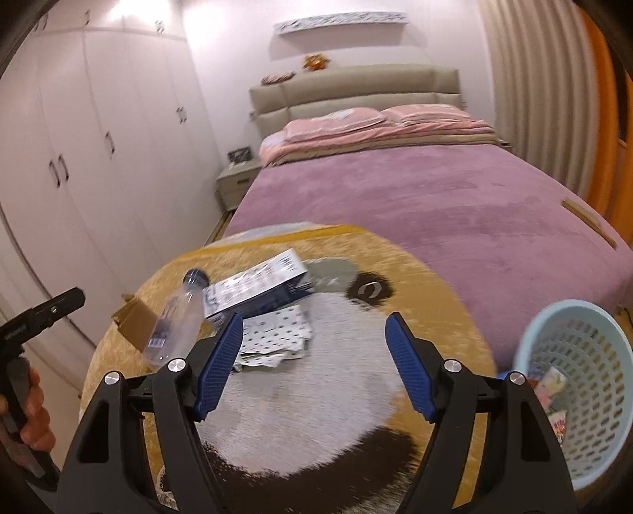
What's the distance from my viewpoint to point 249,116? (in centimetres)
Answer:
194.6
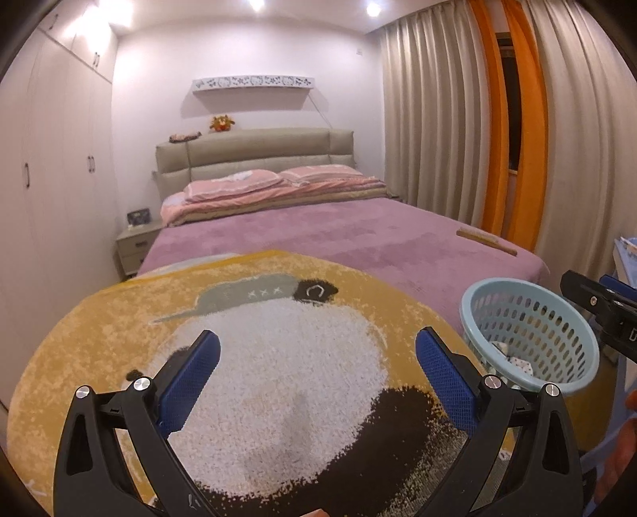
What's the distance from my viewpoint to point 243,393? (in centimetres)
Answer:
17.5
